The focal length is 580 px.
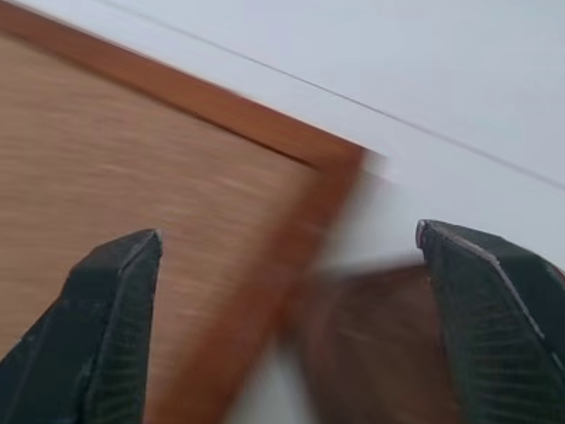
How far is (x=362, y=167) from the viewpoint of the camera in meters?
0.20

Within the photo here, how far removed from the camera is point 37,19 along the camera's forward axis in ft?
0.74

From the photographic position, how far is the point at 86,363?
0.06 metres

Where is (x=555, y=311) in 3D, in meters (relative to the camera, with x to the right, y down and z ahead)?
(0.032, 0.012, 0.071)

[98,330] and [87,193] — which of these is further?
[87,193]

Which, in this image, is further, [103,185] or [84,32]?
[84,32]

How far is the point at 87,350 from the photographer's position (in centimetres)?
6.4

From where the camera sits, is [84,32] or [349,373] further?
[84,32]

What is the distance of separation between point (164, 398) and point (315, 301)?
1.93 inches

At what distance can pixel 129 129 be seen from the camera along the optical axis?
197 mm

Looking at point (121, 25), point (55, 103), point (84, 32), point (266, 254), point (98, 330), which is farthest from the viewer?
point (121, 25)

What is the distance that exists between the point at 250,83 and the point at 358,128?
5.0 cm

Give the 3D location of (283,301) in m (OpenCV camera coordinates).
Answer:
(0.000, 0.025, 0.160)

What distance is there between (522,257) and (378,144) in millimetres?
151

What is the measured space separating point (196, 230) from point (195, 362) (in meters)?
0.04

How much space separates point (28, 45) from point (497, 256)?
204mm

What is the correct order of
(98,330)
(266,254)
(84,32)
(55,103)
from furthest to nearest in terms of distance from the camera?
(84,32), (55,103), (266,254), (98,330)

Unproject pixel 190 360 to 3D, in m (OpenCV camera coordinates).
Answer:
(-0.023, 0.037, 0.144)

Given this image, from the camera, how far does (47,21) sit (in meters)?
0.23

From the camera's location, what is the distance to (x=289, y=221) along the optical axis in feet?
0.58

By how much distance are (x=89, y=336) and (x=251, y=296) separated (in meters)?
0.09

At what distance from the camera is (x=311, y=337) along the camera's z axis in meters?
0.15

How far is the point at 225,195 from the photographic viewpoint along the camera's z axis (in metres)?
0.18
